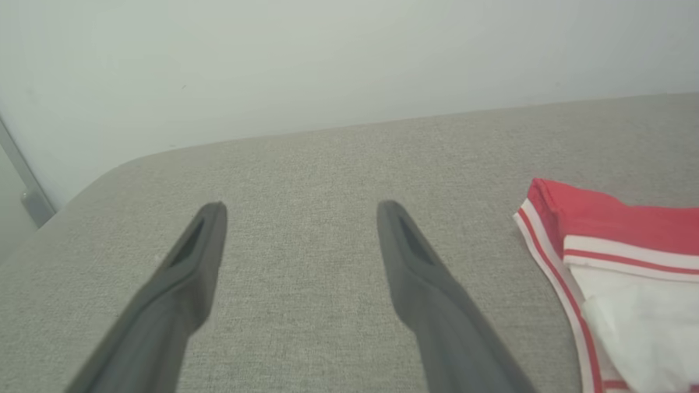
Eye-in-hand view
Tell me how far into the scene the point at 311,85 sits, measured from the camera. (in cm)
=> ~63.8 centimetres
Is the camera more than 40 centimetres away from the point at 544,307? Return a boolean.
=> False
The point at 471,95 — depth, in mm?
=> ~643 millimetres
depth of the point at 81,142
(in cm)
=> ~71.4 centimetres
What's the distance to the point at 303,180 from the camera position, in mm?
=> ~373 millimetres
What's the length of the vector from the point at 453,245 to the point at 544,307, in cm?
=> ~6.7 centimetres
